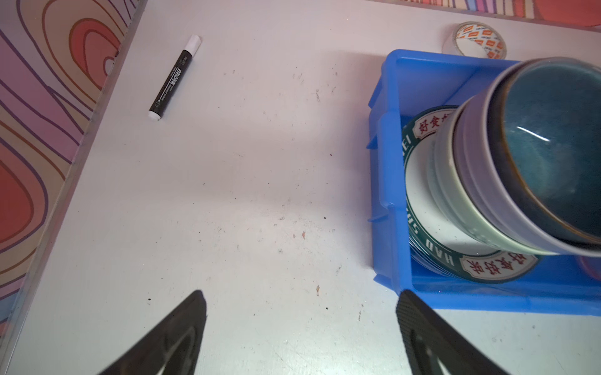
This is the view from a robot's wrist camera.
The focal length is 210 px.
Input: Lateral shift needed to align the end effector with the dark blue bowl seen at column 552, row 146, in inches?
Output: right: 10.1
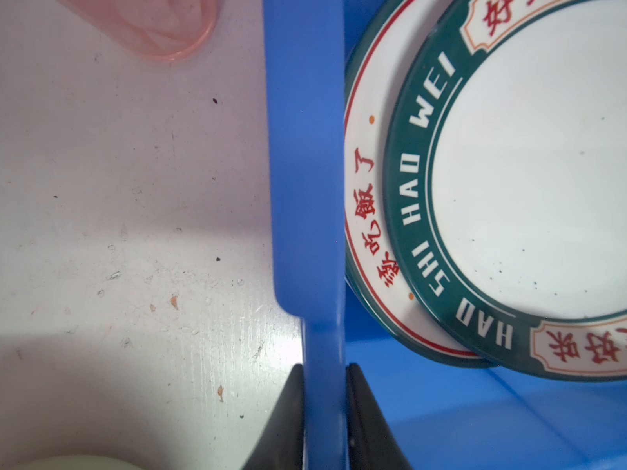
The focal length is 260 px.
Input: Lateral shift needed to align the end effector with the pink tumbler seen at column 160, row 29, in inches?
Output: left: 3.3
